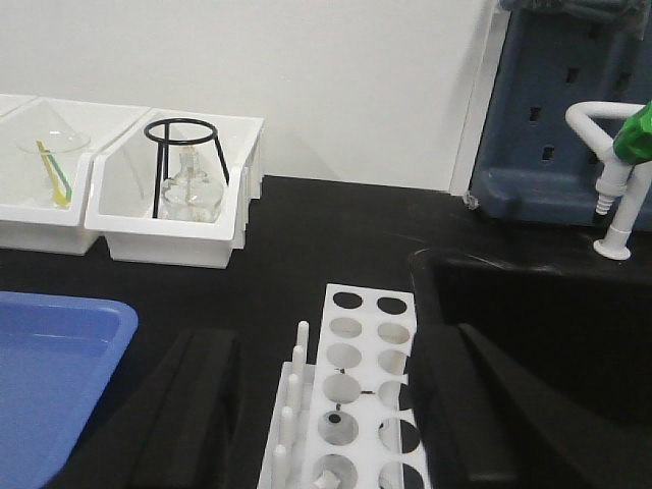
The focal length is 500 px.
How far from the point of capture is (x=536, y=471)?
72 millimetres

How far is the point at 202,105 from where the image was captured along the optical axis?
29.64 inches

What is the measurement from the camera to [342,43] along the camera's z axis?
2.296ft

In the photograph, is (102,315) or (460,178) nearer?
(102,315)

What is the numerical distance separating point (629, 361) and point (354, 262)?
391 mm

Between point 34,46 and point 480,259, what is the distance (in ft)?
2.234

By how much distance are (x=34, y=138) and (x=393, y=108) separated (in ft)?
1.597

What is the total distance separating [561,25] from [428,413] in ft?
2.254

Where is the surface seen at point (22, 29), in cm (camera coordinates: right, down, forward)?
(-42.6, -28.5, 71.1)

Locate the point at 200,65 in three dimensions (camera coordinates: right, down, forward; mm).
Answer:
(-181, -238, 724)

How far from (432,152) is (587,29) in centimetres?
25.0

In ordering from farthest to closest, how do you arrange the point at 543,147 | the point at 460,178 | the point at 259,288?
the point at 460,178 → the point at 543,147 → the point at 259,288

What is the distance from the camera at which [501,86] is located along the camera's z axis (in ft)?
2.276

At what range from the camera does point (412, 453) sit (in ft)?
0.900

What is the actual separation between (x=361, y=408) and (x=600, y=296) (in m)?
0.457

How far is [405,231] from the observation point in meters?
0.676

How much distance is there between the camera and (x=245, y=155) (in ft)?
1.875

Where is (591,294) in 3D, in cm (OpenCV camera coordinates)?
(32.3, 7.6, 62.8)

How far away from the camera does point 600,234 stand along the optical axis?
0.696m

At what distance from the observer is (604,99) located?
2.269ft

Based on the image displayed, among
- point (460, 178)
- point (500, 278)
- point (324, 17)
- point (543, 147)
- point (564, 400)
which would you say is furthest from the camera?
point (460, 178)

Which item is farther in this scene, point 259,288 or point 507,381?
point 259,288
